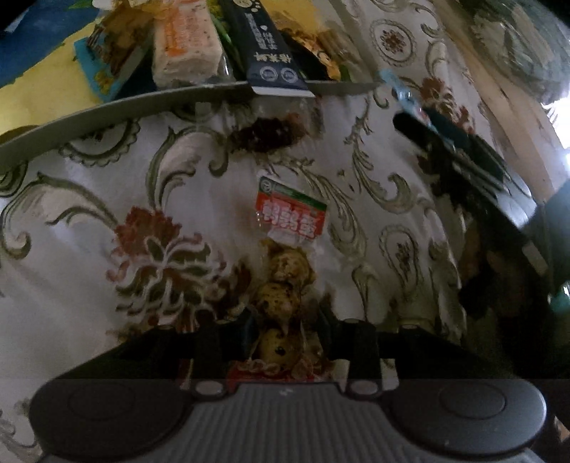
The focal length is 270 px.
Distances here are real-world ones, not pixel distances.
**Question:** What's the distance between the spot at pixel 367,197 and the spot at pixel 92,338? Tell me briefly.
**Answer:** About 0.261 m.

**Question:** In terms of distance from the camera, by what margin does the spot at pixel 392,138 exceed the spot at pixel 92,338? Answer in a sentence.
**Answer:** The spot at pixel 392,138 is farther by 0.190 m.

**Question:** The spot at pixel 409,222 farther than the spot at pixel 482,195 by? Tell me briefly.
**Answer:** Estimated 0.134 m.

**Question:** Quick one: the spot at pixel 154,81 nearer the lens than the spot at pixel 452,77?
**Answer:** Yes.

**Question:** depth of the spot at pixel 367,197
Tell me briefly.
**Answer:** Around 0.259 m.

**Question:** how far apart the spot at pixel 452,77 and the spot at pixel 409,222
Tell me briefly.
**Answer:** approx 0.225 m

